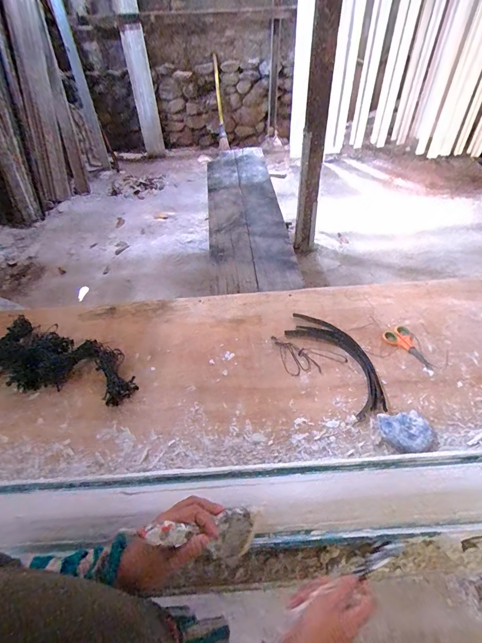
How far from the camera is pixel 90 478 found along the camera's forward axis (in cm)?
53.2

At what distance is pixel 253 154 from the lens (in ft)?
7.03

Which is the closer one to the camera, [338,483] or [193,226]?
[338,483]

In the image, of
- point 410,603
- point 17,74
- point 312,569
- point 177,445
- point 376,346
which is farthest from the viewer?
point 17,74

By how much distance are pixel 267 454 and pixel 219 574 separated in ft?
0.61

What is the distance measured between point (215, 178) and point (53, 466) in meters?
1.82

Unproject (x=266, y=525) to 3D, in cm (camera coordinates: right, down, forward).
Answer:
(3.5, 28.4, 47.6)

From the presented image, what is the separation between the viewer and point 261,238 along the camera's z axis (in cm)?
155.7

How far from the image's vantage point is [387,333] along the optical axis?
2.540 feet

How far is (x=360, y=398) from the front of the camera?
0.67 meters

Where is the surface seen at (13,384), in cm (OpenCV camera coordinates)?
(-46.6, 12.8, 70.1)

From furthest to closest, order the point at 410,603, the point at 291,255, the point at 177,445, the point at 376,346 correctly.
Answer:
the point at 291,255, the point at 410,603, the point at 376,346, the point at 177,445

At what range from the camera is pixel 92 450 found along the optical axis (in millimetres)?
617

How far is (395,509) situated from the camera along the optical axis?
0.48 metres

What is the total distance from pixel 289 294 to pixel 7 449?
67.9 cm

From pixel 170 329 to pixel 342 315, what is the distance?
41.6 centimetres

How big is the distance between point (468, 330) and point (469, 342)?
0.119ft

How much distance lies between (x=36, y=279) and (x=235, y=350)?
83.16 inches

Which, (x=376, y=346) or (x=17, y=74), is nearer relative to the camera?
(x=376, y=346)

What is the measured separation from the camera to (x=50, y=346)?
2.473ft

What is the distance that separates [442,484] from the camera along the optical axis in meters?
0.50

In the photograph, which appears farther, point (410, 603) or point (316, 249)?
point (316, 249)

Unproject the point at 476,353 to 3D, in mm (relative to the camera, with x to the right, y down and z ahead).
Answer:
(501, 69, 730)
